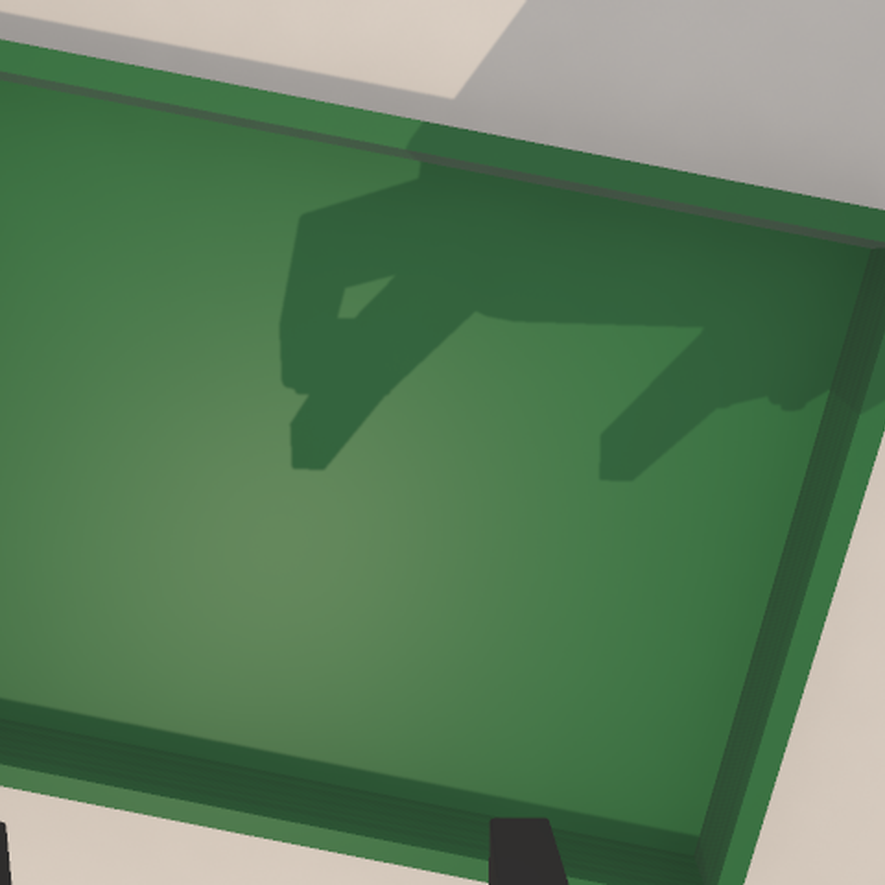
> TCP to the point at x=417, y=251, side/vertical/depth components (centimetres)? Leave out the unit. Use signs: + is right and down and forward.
+2.0, -7.7, +8.7
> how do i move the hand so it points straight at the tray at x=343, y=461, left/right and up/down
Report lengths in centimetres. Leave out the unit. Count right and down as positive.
+0.3, -3.1
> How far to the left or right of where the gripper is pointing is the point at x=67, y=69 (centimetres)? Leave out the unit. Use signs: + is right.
-4.5
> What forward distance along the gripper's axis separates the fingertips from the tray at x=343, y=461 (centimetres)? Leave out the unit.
9.0
